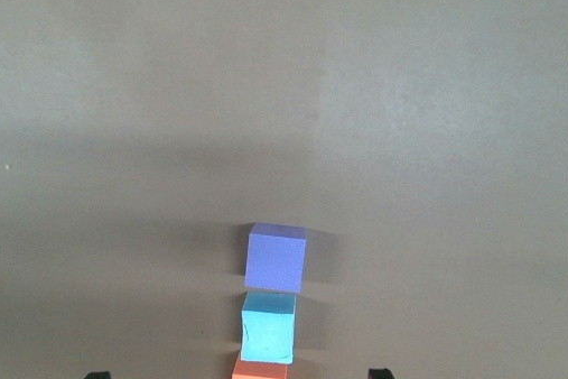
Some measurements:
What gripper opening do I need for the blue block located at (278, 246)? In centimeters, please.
5.9cm
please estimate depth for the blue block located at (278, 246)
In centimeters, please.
45.7cm
